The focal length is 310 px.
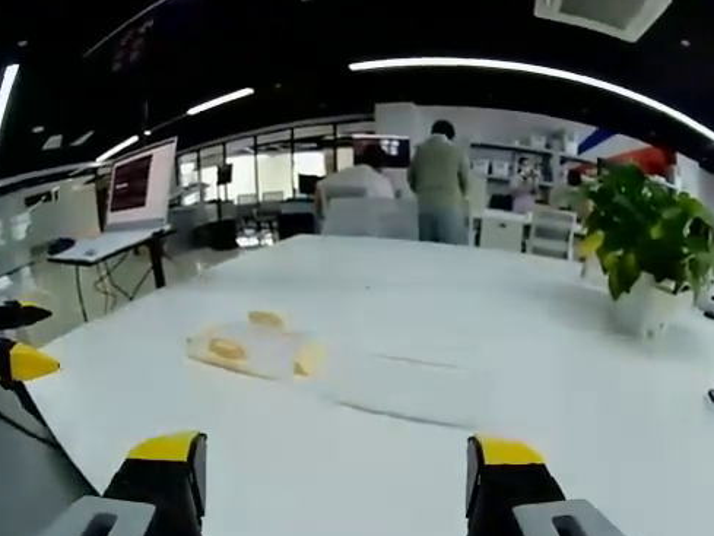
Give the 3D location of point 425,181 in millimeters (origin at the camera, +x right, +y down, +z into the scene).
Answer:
(610, -766, 2621)

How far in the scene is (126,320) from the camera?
1.613 ft

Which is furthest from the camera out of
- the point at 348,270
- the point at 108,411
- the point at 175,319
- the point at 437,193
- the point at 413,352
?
the point at 437,193

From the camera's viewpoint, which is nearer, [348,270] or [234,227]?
[348,270]

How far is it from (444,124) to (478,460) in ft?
10.045

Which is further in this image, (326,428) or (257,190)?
(257,190)

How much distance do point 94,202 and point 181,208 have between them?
1962mm

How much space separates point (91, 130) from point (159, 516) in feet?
22.657

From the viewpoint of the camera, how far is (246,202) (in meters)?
5.491

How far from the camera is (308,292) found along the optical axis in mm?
641

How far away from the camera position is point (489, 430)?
0.257 metres

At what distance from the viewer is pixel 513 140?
15.903 feet

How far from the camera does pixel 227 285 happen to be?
27.44 inches

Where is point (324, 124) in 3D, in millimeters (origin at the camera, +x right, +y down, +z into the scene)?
(-553, -2746, 5440)

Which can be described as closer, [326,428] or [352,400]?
[326,428]

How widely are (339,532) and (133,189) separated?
979 millimetres

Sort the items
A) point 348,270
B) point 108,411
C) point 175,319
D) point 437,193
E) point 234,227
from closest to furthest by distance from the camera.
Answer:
point 108,411
point 175,319
point 348,270
point 437,193
point 234,227

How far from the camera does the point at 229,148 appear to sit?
18.128ft

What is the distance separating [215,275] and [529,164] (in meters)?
5.700

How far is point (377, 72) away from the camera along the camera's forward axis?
15.032ft

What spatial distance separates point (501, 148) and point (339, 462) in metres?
5.901

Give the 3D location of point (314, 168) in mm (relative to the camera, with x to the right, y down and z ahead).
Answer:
(-771, -1907, 5659)

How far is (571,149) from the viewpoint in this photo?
4528 millimetres
